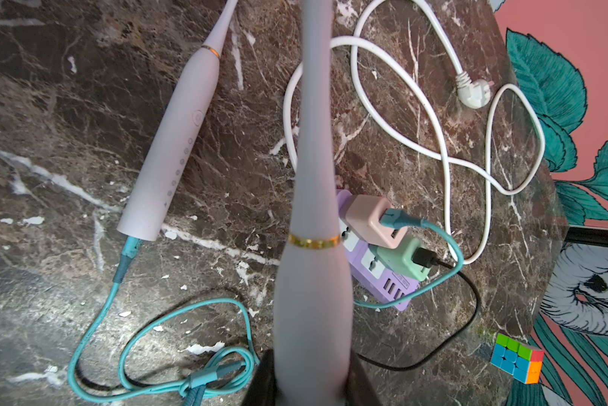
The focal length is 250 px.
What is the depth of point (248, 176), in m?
0.221
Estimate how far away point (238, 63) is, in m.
0.209
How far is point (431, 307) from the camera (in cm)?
37.1
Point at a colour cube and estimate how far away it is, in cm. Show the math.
Position in the image: (517, 359)
Edge pixels: (511, 374), (523, 343)
Apparent size = sqrt((523 - 511)^2 + (374 - 343)^2) = 33 px
True size: about 5.5 cm
Depth = focal length * true size / apparent size = 250 * 5.5 / 33 = 41.7 cm
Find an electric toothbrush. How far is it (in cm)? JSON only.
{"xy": [162, 169], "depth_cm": 17.1}
